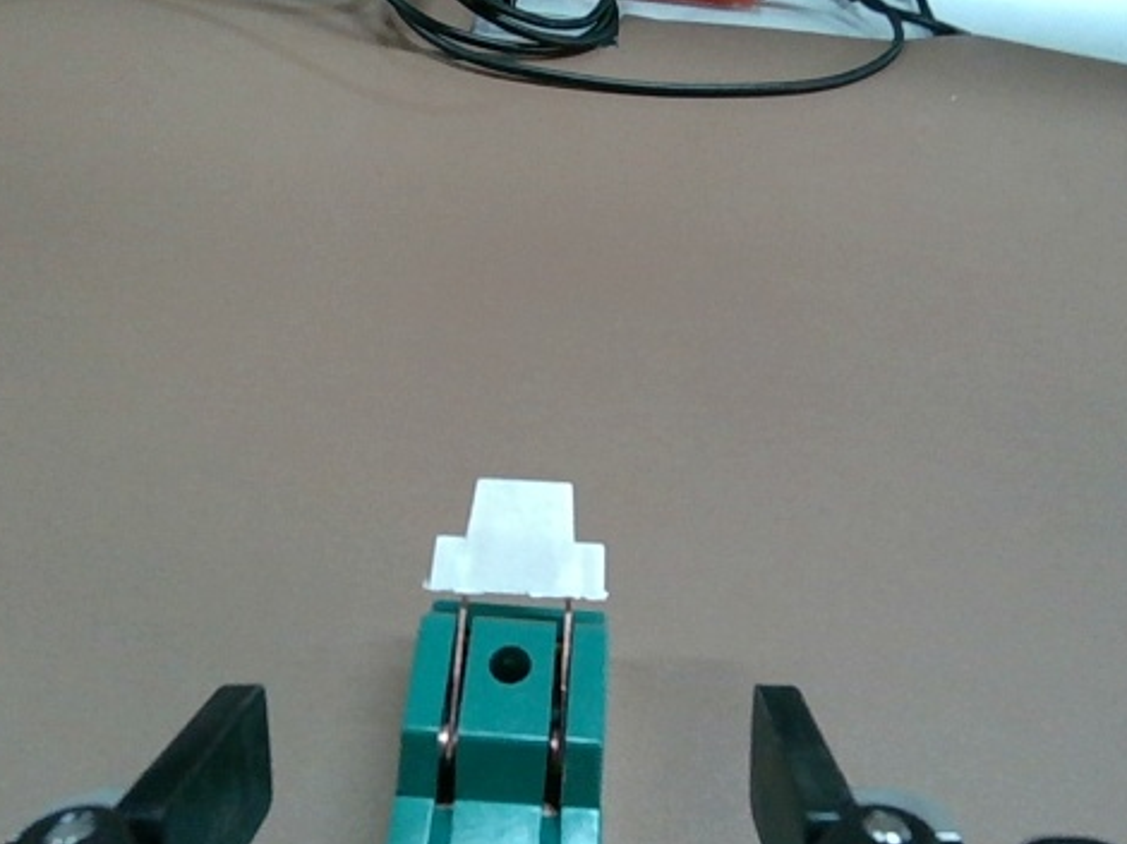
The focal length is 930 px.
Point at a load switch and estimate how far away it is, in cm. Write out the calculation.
Position in the image: (497, 780)
Edges: (402, 723), (603, 732)
Size in pixels = √((603 − 402)² + (732 − 723)²) = 201 px
Physical size ≈ 4.0 cm
Depth = focal length × physical size ÷ size in pixels = 930 × 4.0 ÷ 201 = 18.5 cm
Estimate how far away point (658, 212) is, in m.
0.391
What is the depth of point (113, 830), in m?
0.108
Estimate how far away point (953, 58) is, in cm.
51.3
